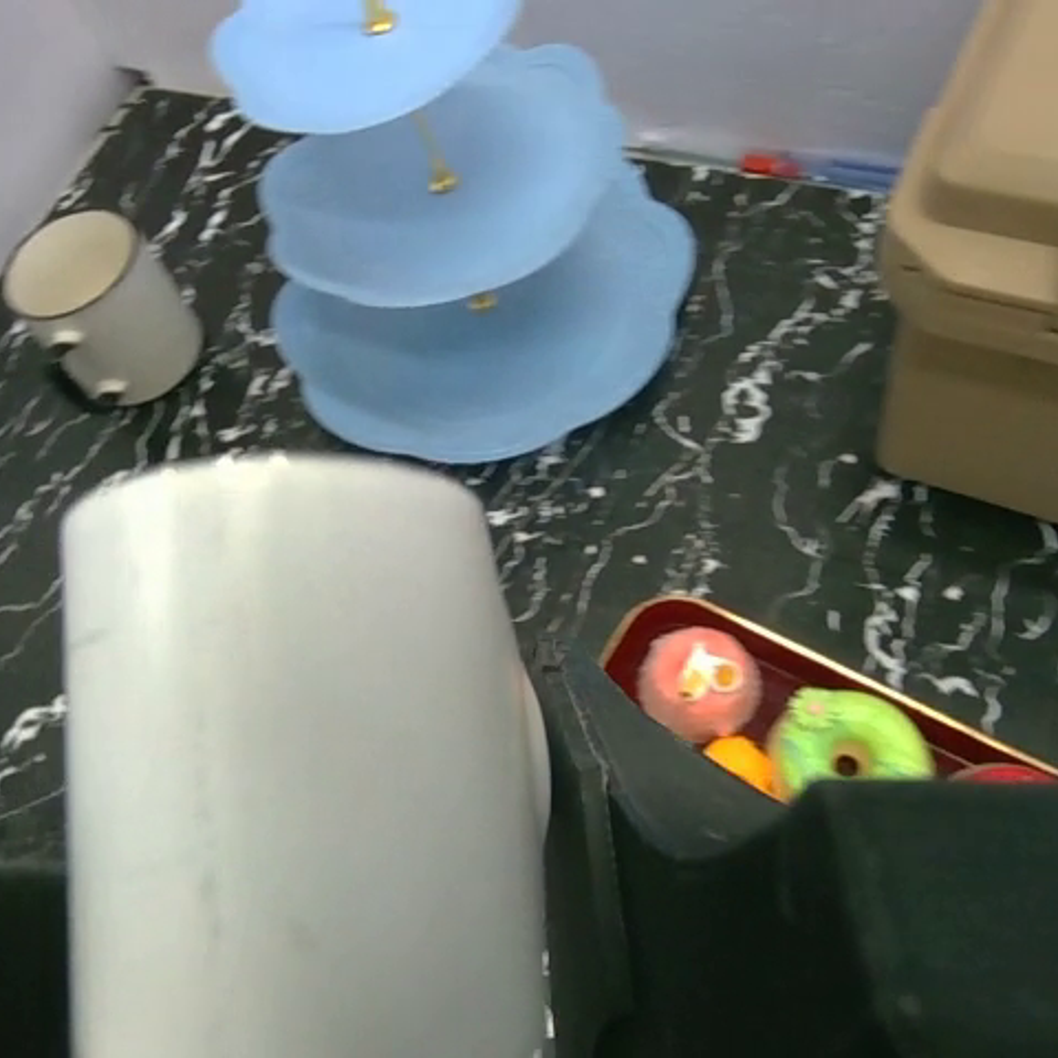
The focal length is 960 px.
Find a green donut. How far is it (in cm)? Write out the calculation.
Position in the image: (847, 737)
Edges: (771, 746), (913, 726)
Size in the image = sqrt((913 - 771)^2 + (746 - 726)^2) = 143 px
Actual size: about 6.1 cm
Depth = focal length * actual size / size in the image = 960 * 6.1 / 143 = 41.0 cm
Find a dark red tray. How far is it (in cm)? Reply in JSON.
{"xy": [794, 666], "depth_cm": 45.8}
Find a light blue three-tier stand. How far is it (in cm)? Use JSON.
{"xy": [483, 254], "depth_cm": 48.8}
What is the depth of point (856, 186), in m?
0.60
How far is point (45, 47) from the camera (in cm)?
77.3
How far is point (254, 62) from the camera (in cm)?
43.9
